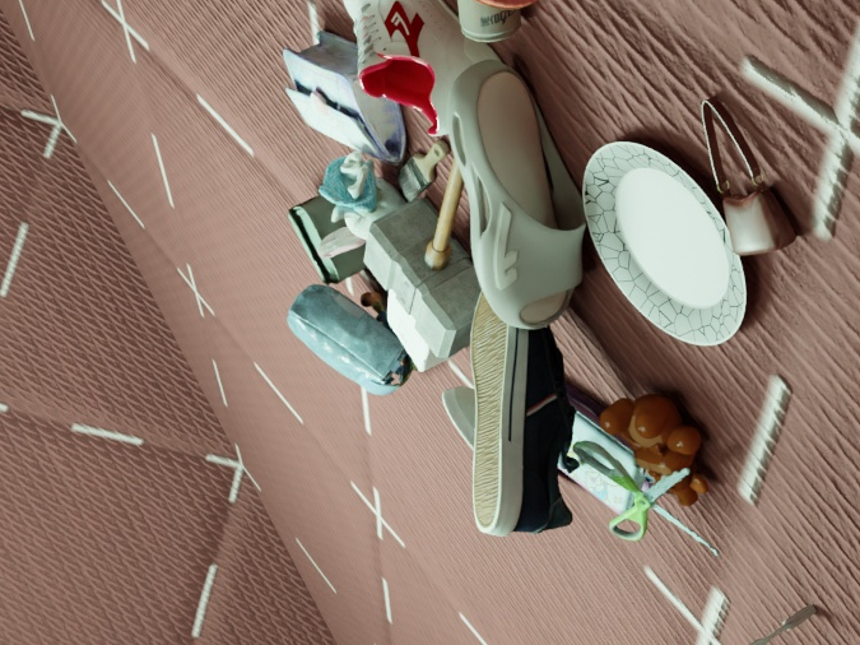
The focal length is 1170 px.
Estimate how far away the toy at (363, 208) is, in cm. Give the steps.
Edge pixels: (355, 152), (355, 249)
Real size parallel to the image plane ≈ 11.5 cm
Size in the image = 249 - 152 = 97 px
Depth = focal length × real size / size in the image = 1170 × 11.5 / 97 = 138.7 cm
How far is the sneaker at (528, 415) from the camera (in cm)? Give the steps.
Edge pixels: (481, 294), (485, 533)
Real size parallel to the image plane ≈ 24.0 cm
Size in the image = √((485 - 481)² + (533 - 294)²) = 239 px
Depth = focal length × real size / size in the image = 1170 × 24.0 / 239 = 117.5 cm
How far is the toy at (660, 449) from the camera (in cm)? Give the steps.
Edge pixels: (618, 399), (708, 490)
Real size parallel to the image plane ≈ 12.1 cm
Size in the image = √((708 - 618)² + (490 - 399)²) = 128 px
Depth = focal length × real size / size in the image = 1170 × 12.1 / 128 = 110.6 cm
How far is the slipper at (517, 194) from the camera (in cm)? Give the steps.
Edge pixels: (491, 60), (541, 328)
Real size parallel to the image plane ≈ 24.8 cm
Size in the image = √((541 - 491)² + (328 - 60)²) = 273 px
Depth = focal length × real size / size in the image = 1170 × 24.8 / 273 = 106.3 cm
